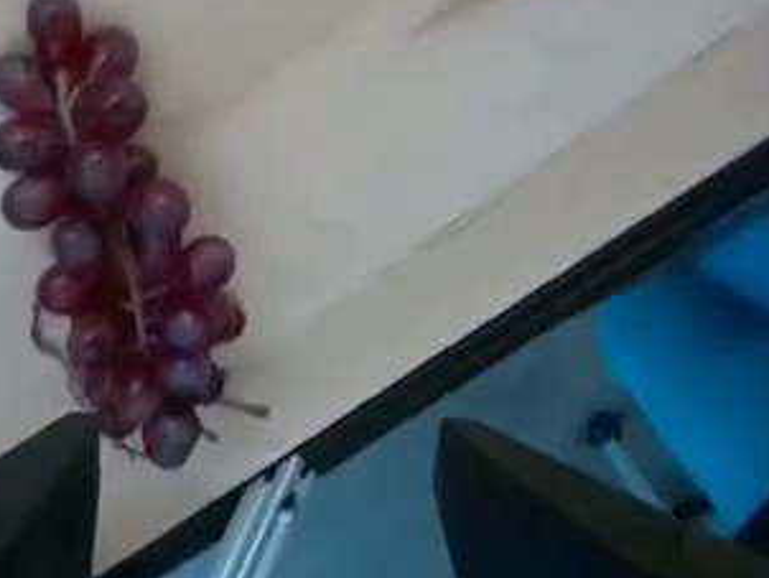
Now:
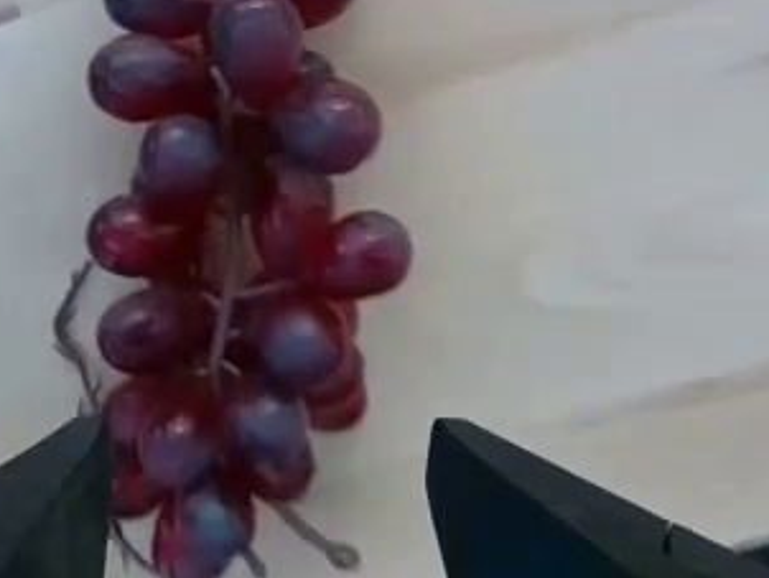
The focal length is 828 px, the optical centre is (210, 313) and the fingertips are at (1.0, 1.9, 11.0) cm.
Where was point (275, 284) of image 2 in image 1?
[163, 287]
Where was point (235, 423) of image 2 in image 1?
[165, 379]
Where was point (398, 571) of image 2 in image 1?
[298, 400]
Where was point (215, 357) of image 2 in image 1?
[141, 338]
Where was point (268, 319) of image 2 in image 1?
[164, 316]
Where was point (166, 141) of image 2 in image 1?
[66, 240]
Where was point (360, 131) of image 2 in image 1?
[178, 211]
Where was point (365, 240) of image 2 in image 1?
[206, 257]
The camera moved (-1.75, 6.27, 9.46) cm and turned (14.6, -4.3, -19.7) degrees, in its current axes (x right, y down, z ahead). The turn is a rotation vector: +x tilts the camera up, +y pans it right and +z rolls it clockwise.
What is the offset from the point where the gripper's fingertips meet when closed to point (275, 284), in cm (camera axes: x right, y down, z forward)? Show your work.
Match in image 1: (163, 287)
Lens distortion: small
Without the rotation = (163, 287) rotated by (-14.6, 4.3, 19.7) degrees = (199, 493)
Shift in y = 493 - 284 = 209 px
Pixels from centre = 493 - 313 = 180 px
Depth = (focal length * move down - pixels from centre * move ahead) / shift = (828 * 6.27 - 180 * 9.46) / 209 = (5191.56 - 1702.8) / 209 = 3488.76 / 209 = 16.7 cm
Right of the camera = (x - centre x) * depth / focal length = (275 - 210) * 16.7 / 828 = 1.3 cm
Down from the camera = (y - centre y) * depth / focal length = (284 - 313) * 16.7 / 828 = -0.6 cm
From the fingertips = (right, down, depth) - fingertips = (1.3, -0.6, 16.7) - (1.0, 1.9, 11.0) = (0.3, -2.5, 5.7) cm
Between the fingers? no
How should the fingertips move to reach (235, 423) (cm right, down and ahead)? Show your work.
Match in image 1: (165, 379)
Lens distortion: small
Without the rotation = (165, 379) rotated by (-14.6, 4.3, 19.7) degrees = (168, 586)
Shift in y = 586 - 423 = 163 px
Pixels from centre = 586 - 313 = 273 px
Depth = (focal length * move down - pixels from centre * move ahead) / shift = (828 * 6.27 - 273 * 9.46) / 163 = (5191.56 - 2582.58) / 163 = 2608.98 / 163 = 16.0 cm
Right of the camera = (x - centre x) * depth / focal length = (235 - 210) * 16.0 / 828 = 0.5 cm
Down from the camera = (y - centre y) * depth / focal length = (423 - 313) * 16.0 / 828 = 2.1 cm
From the fingertips = (right, down, depth) - fingertips = (0.5, 2.1, 16.0) - (1.0, 1.9, 11.0) = (-0.5, 0.2, 5.0) cm
Between the fingers? no
